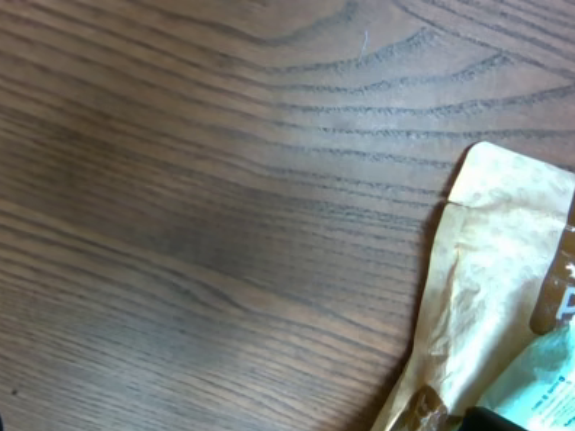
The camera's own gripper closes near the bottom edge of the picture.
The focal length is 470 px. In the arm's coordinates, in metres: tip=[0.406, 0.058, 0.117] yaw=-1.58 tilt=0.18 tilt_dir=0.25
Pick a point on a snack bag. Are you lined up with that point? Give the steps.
Snack bag: at (553, 251)
Spot straight below the gripper: (232, 261)
Offset right in the picture: about 0.130 m
Offset up in the picture: about 0.012 m
Picture right, in the arm's axes = (cos(yaw), sin(yaw)) = (cos(-1.58), sin(-1.58)) = (-0.009, -1.000)
Picture up, in the arm's axes = (-sin(yaw), cos(yaw)) = (1.000, -0.009)
Move = offset right * picture right + offset up * picture up = 0.130 * (-0.009, -1.000) + 0.012 * (1.000, -0.009) = (0.011, -0.130) m
Goal = tip + move = (0.406, 0.058) + (0.011, -0.130) = (0.417, -0.072) m
Length of the move = sqrt(0.011^2 + (-0.130)^2) = 0.130 m
Lined up (within 0.02 m)? 0.130 >= 0.02, so no
